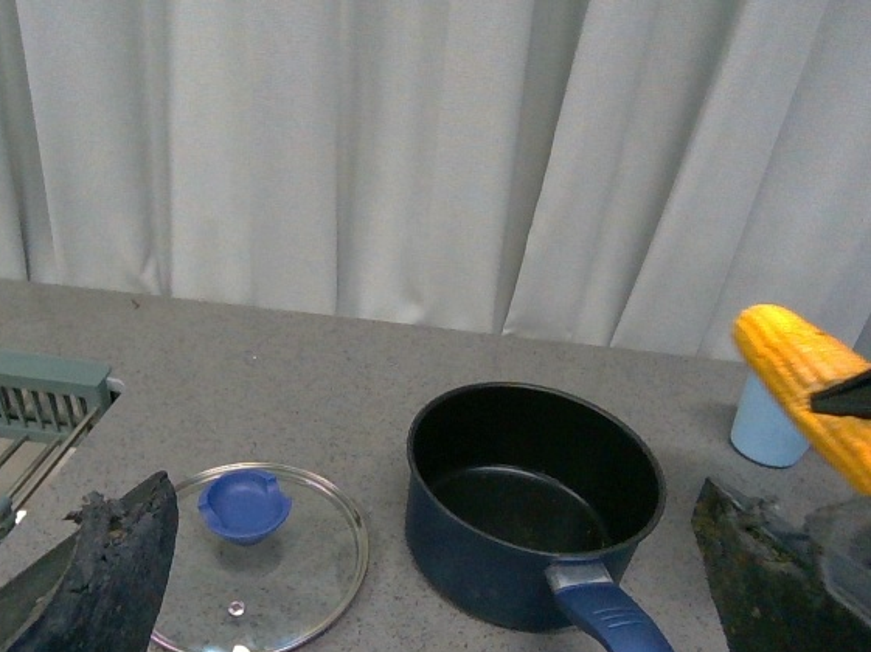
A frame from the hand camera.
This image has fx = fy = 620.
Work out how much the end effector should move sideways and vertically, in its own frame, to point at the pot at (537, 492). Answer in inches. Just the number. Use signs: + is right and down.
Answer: [4.8, 10.1]
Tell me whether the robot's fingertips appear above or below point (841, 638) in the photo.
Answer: above
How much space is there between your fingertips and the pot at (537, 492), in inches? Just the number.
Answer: 16.3
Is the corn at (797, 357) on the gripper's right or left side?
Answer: right
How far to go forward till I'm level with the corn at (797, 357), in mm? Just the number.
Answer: 191
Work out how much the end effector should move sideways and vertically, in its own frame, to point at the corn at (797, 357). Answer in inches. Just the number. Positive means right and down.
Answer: [7.9, 3.0]
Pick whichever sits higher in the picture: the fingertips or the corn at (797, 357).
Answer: the corn at (797, 357)
